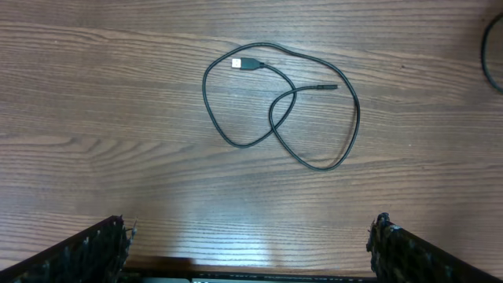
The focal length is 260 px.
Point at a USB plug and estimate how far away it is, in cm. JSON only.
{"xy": [245, 63], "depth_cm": 37.3}
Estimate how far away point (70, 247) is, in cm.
6.9
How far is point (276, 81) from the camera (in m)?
0.387
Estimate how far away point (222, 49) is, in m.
0.379
